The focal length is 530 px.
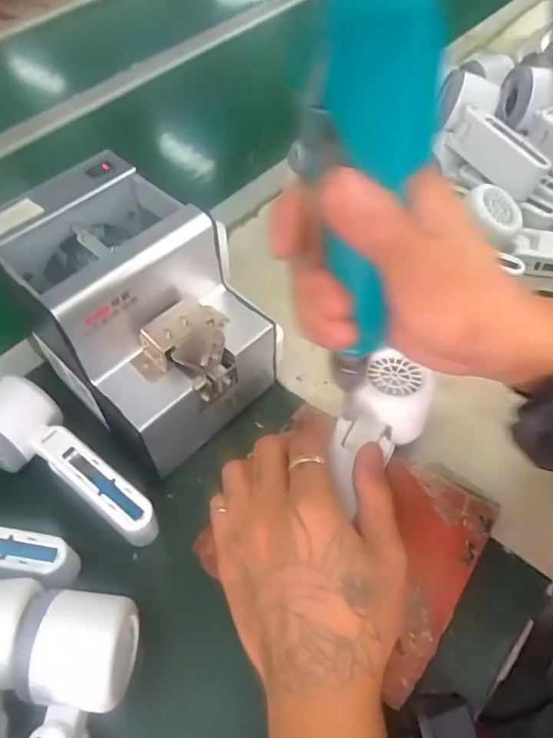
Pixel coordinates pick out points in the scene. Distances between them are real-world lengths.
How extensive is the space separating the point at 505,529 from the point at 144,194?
1.137 feet

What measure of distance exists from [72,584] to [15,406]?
0.130 m

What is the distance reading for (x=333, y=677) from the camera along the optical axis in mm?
252

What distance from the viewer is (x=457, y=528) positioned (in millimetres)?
331

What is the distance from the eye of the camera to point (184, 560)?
1.224ft

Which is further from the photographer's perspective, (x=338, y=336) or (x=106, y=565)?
(x=106, y=565)

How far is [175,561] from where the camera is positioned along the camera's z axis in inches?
14.60

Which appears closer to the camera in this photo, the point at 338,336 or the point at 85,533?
the point at 338,336

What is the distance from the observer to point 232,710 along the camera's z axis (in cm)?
33.2

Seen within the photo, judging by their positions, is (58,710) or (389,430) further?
(389,430)

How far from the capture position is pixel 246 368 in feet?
1.345

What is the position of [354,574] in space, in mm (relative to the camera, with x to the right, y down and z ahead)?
(38, 100, 265)

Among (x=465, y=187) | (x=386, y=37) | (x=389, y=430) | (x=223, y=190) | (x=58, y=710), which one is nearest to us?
(x=386, y=37)

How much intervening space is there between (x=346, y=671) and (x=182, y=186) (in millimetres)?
954

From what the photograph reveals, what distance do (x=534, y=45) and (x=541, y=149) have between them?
1.050ft

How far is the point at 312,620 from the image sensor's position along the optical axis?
26.0 cm

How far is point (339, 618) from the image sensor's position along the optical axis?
25.9 cm

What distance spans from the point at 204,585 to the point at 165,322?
18.3cm

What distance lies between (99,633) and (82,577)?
0.058 m

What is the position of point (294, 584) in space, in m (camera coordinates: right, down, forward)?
(0.009, 0.106, 0.264)

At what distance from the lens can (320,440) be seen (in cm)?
31.4

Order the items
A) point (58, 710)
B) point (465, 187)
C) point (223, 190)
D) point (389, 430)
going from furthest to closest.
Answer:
1. point (223, 190)
2. point (465, 187)
3. point (389, 430)
4. point (58, 710)

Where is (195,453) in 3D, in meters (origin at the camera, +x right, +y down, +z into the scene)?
(-0.062, 0.064, 0.402)
